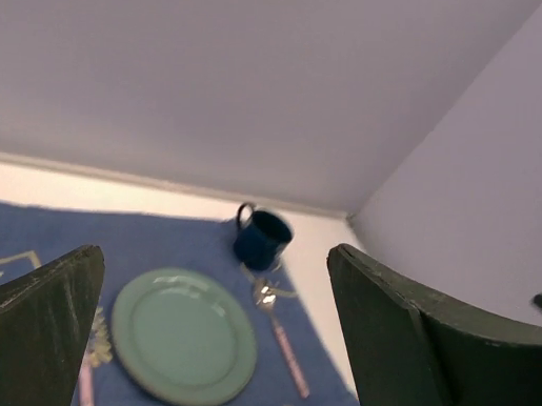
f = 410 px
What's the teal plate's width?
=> about 0.217 meters
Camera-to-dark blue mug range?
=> about 0.727 meters
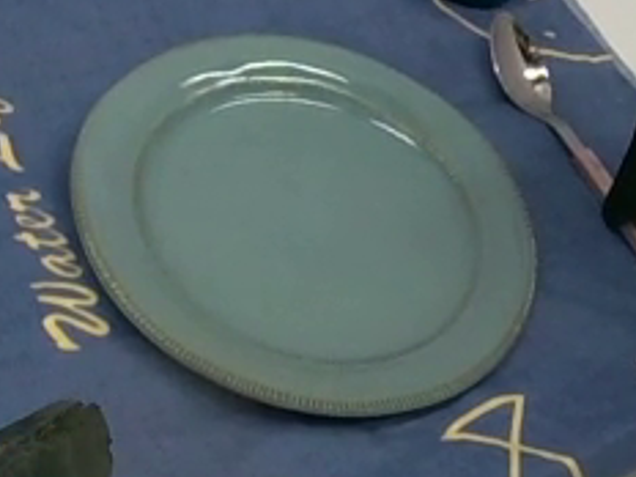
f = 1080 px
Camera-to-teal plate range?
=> about 0.503 meters
